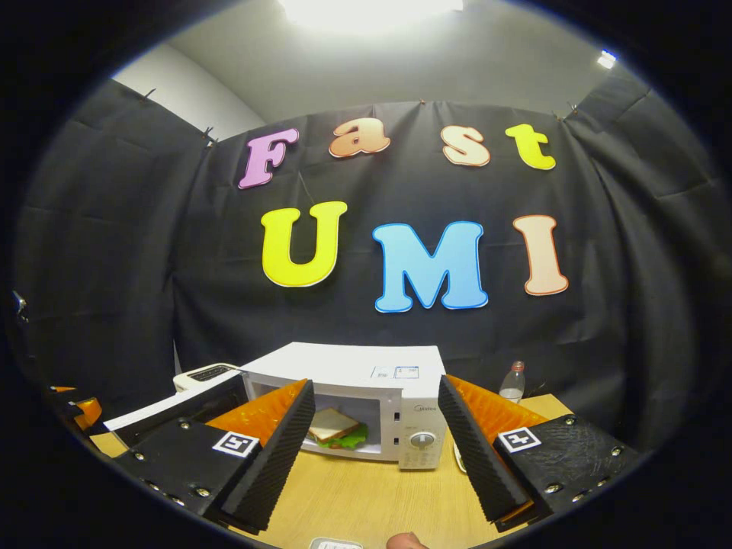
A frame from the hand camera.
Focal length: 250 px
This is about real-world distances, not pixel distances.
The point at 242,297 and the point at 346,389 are 0.604 m apart.
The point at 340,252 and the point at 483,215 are 0.475 m apart.
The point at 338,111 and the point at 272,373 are 1.140 m apart.
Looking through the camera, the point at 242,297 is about 0.789 m away.
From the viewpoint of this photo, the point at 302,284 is 0.751 m away.
